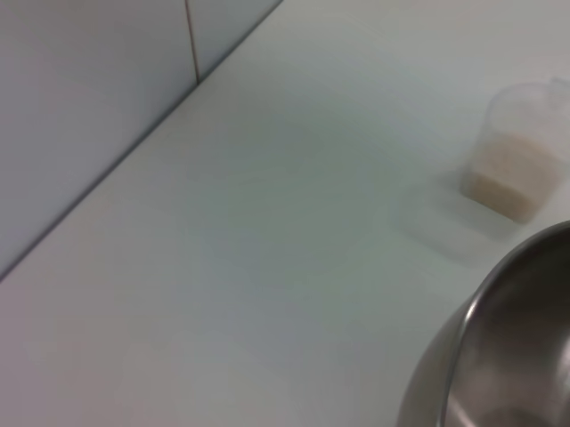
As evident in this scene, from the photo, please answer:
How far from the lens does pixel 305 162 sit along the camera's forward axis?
0.430 m

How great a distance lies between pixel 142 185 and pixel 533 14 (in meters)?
0.404

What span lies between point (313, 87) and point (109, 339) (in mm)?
267

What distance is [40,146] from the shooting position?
1.165ft

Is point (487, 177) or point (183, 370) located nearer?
point (183, 370)

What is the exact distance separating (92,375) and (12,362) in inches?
2.06

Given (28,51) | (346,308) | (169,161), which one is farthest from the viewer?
(169,161)

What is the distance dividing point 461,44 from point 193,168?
0.906 feet

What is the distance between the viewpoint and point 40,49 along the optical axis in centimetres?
31.9

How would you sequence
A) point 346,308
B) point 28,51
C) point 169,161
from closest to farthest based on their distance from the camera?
point 28,51 < point 346,308 < point 169,161

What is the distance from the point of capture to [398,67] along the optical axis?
0.488 meters

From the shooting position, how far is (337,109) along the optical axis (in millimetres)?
460

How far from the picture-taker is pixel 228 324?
0.357m

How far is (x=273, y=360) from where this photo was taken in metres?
0.344

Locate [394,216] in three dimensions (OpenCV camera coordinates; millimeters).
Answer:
(85, 0, 403)

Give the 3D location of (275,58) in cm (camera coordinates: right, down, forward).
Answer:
(-0.3, -14.3, 49.3)

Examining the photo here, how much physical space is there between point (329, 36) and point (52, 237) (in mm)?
303

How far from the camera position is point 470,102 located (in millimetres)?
465

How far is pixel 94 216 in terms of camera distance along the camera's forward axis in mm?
402

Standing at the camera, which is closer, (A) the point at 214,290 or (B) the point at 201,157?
(A) the point at 214,290

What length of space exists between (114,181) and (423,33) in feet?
1.028

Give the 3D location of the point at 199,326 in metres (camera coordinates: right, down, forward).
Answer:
(-0.052, 0.072, 0.356)
